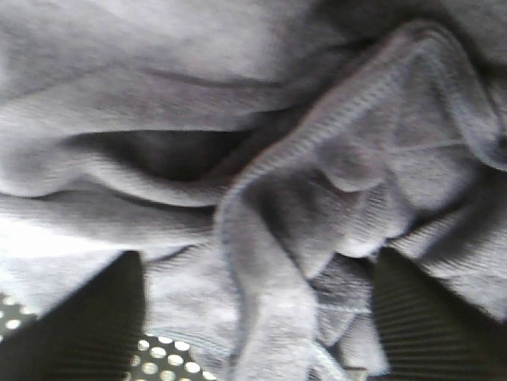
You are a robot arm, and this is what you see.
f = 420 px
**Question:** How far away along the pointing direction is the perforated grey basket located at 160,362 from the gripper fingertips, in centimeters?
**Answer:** 7.1 cm ahead.

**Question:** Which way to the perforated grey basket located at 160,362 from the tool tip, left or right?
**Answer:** Going by the photo, left.

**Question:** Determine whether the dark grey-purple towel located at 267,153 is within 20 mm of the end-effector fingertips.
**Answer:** No.

